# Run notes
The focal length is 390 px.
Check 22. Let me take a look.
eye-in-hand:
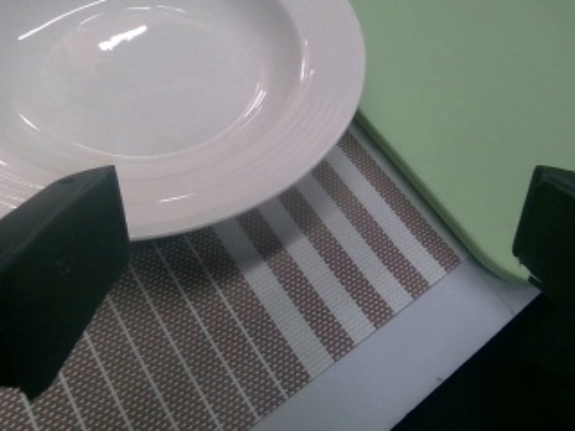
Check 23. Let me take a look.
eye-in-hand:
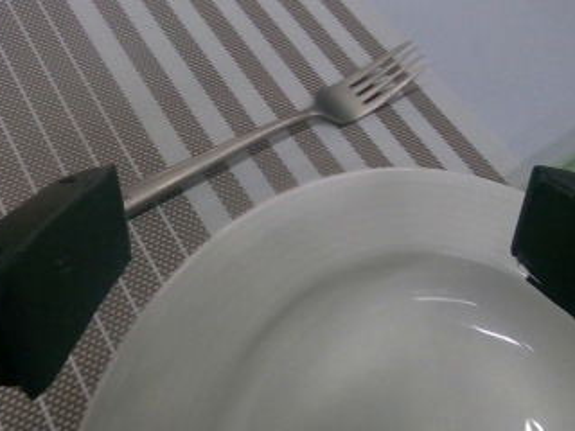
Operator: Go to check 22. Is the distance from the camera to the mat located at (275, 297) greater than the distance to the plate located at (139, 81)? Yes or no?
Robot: no
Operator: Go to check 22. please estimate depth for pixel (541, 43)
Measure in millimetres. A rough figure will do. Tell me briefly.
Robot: 261 mm from the camera.
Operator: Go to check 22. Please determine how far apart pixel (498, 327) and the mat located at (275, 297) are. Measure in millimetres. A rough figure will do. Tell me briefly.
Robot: Looks like 100 mm.
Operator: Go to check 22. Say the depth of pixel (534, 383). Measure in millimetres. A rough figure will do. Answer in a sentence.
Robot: The depth is 160 mm.
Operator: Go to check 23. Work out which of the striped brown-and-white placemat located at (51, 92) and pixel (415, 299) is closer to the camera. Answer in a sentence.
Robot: The nearer one is pixel (415, 299).
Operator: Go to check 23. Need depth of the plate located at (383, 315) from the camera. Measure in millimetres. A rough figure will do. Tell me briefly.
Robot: 143 mm or so.
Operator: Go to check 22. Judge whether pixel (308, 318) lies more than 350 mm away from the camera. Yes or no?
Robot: no
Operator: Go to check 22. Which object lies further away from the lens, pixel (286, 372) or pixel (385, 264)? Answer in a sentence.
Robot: Pixel (385, 264) is further away.
